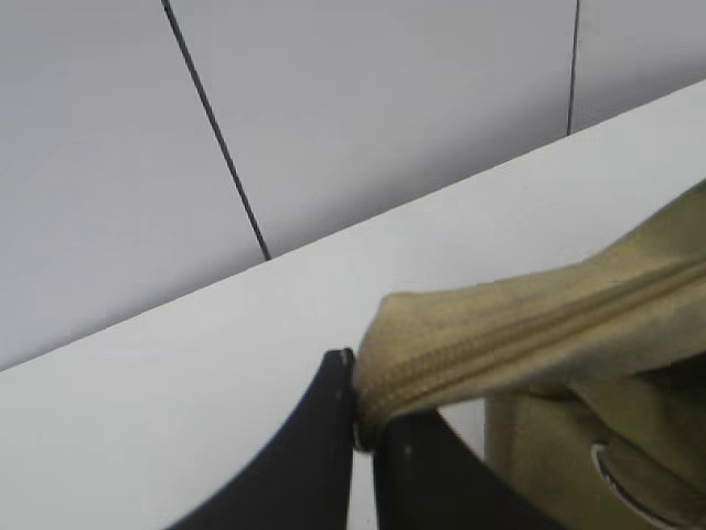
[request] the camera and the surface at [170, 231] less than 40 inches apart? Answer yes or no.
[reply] yes
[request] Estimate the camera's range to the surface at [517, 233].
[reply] 478 millimetres
